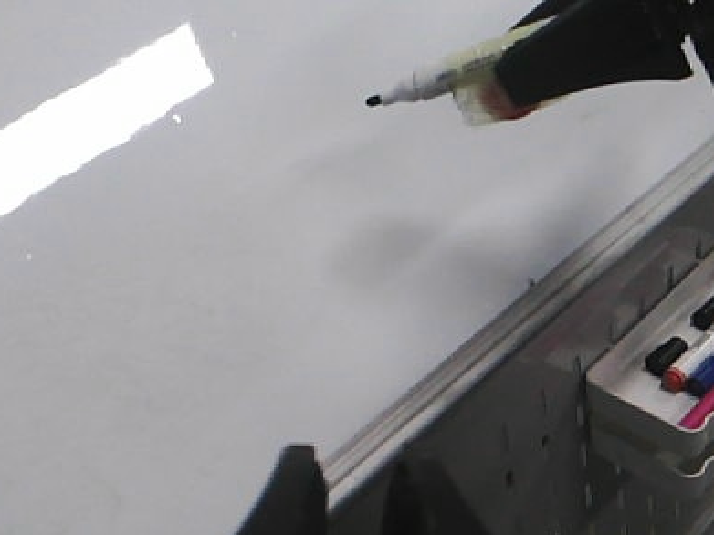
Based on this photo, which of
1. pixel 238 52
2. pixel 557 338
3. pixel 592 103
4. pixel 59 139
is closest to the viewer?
pixel 59 139

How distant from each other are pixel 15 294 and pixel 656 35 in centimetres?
27.8

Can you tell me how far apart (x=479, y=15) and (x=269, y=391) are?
26.5cm

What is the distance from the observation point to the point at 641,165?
0.530 meters

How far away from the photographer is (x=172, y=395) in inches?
15.25

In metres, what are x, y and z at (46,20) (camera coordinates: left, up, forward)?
(0.148, 0.118, 0.430)

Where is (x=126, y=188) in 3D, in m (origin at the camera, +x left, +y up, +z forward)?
(0.106, 0.036, 0.415)

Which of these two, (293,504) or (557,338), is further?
(557,338)

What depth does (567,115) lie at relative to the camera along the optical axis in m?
0.525

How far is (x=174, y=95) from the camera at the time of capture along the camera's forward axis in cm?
44.1

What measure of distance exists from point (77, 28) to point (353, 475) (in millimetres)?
249

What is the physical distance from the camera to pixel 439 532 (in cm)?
9.4

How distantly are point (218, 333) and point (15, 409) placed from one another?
0.292ft

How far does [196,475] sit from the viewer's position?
0.379 m

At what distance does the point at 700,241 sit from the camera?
2.281ft

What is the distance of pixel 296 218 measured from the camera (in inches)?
17.32

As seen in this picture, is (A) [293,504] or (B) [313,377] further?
(B) [313,377]

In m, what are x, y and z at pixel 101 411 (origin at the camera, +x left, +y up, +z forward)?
(0.106, -0.060, 0.375)

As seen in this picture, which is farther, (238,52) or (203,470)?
(238,52)

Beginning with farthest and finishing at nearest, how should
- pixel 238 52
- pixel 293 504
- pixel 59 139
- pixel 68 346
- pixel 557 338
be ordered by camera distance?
pixel 557 338 → pixel 238 52 → pixel 59 139 → pixel 68 346 → pixel 293 504

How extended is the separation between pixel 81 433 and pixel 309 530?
29.9 centimetres

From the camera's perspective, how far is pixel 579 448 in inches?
25.58

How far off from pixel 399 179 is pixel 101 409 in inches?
7.48
